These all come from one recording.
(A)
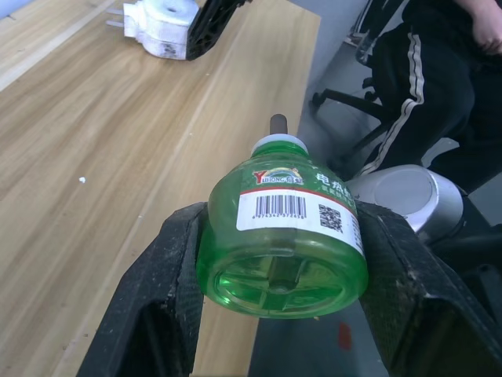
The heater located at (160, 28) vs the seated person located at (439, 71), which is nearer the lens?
The heater
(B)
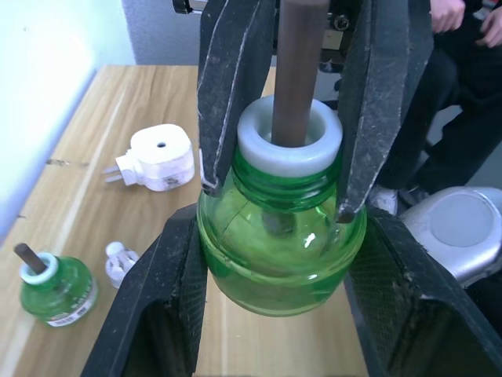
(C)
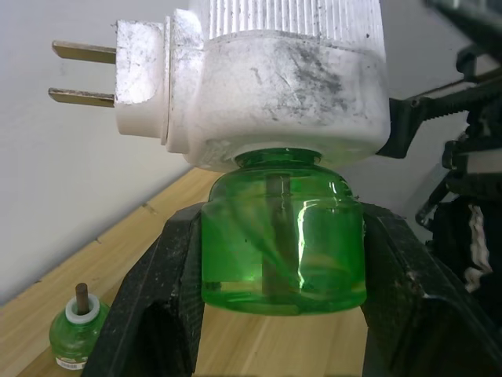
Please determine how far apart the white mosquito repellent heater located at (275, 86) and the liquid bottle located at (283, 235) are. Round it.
3 centimetres
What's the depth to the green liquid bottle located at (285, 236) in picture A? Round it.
7 centimetres
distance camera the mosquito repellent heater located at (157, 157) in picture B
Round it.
28 centimetres
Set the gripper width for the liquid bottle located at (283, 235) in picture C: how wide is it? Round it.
4 centimetres
